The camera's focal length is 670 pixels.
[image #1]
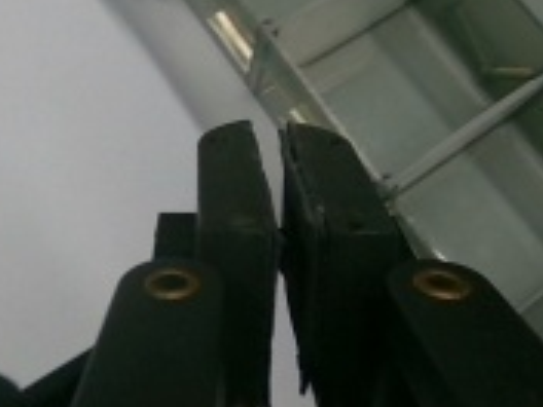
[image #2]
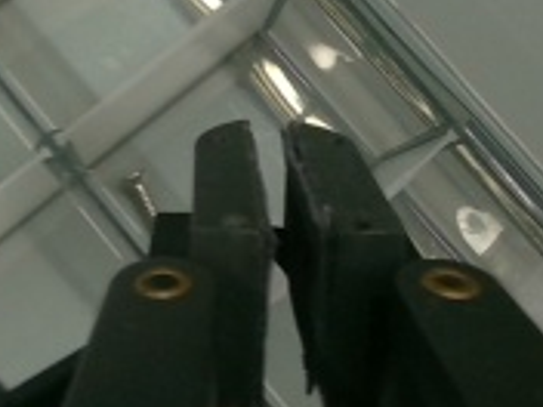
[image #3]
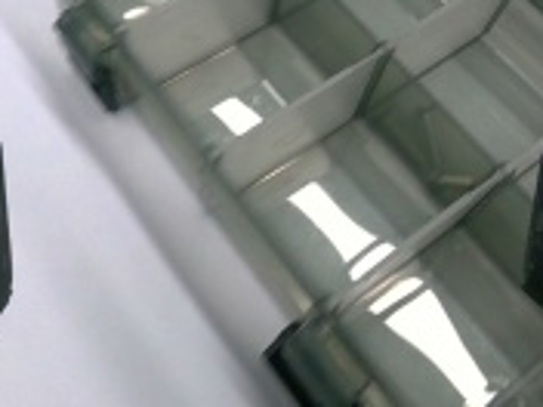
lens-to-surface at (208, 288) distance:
206 mm
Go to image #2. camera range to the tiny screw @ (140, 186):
163 mm
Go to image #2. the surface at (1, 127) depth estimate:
158 mm
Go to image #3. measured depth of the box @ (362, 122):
232 mm
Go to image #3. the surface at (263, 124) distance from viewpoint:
183 mm
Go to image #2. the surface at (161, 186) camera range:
164 mm
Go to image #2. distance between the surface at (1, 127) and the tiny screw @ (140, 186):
37 mm
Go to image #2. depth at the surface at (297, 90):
174 mm
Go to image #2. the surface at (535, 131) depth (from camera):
175 mm
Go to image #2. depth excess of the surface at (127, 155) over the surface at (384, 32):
23 mm
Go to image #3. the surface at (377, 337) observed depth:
205 mm
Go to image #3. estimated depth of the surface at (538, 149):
199 mm
